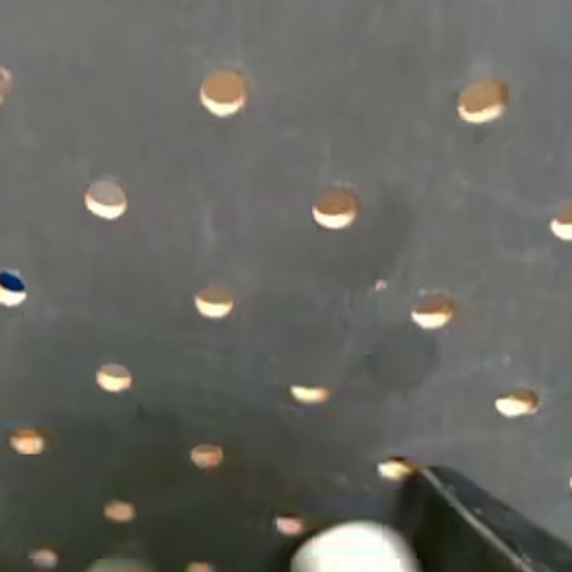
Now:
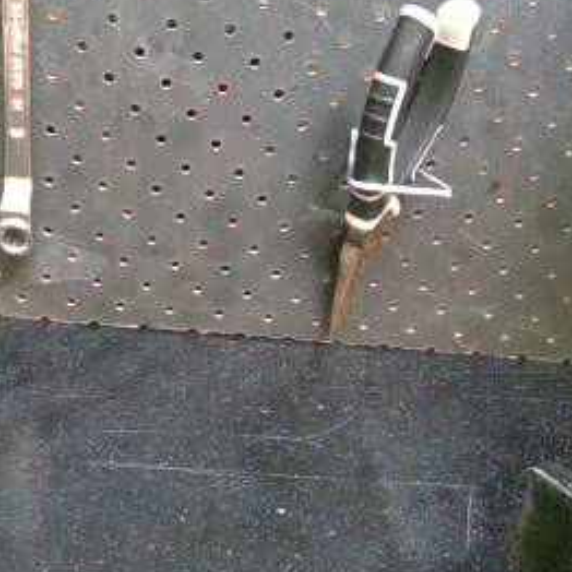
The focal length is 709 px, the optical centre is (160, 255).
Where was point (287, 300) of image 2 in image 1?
out of view
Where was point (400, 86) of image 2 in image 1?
out of view
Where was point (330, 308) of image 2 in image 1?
out of view
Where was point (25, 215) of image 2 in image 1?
out of view
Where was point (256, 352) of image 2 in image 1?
out of view
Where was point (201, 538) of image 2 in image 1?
out of view
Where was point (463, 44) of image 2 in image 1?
out of view
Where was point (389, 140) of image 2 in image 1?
out of view
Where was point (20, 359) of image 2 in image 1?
out of view
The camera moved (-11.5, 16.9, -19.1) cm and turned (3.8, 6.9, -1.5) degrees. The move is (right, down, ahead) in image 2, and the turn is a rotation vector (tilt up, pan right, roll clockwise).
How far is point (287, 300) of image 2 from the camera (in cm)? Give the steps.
Same point in image 1: out of view, so can't triangulate
Estimated depth: about 37.2 cm
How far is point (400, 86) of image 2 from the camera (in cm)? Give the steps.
Same point in image 1: out of view, so can't triangulate
Estimated depth: about 29.2 cm
